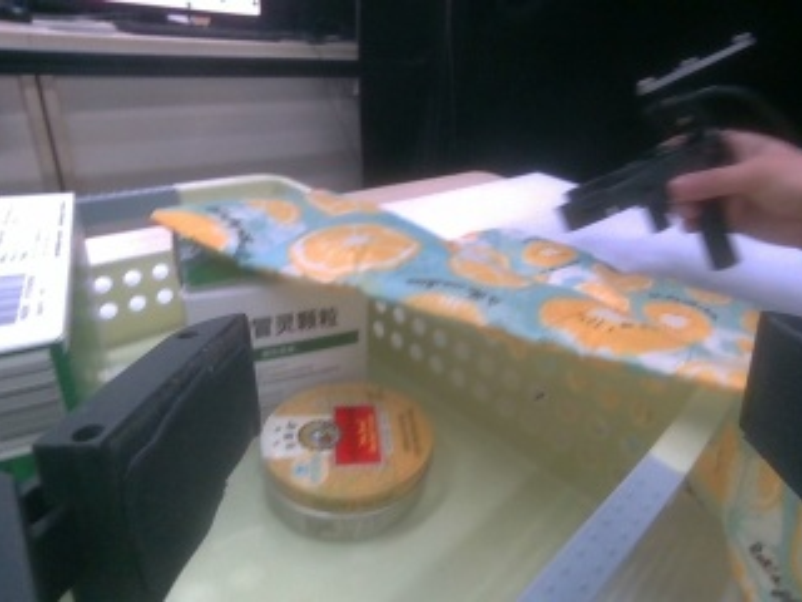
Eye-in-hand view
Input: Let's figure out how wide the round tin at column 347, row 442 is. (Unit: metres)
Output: 0.065 metres
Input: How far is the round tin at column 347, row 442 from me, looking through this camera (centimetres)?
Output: 22.2 centimetres
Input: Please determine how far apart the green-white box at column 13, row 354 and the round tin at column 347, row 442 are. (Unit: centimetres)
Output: 11.7 centimetres
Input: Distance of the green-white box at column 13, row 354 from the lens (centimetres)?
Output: 14.0 centimetres
